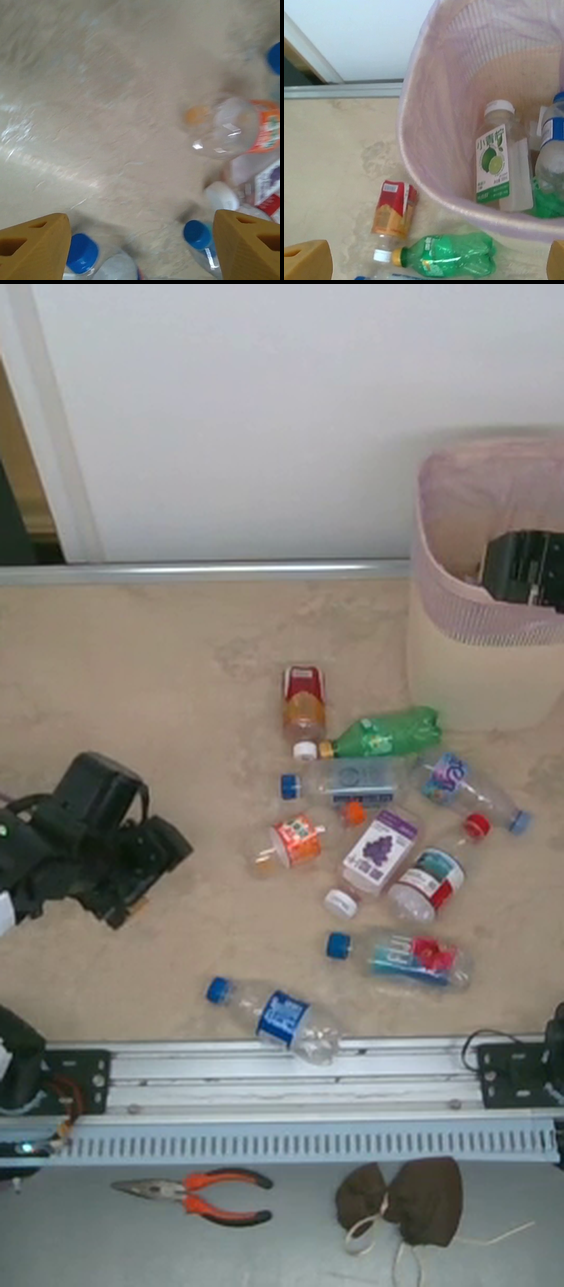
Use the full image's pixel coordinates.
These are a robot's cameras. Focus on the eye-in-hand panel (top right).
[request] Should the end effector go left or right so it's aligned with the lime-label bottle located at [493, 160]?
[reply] Right.
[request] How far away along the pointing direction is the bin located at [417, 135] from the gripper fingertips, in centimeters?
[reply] 13.9 cm.
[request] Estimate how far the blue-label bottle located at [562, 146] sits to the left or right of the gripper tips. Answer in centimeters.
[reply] Right by 13.5 cm.
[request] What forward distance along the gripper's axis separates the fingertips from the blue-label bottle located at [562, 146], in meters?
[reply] 0.212 m.
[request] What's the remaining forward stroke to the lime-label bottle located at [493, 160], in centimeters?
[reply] 23.3 cm.
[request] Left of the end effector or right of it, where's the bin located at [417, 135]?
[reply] Left.
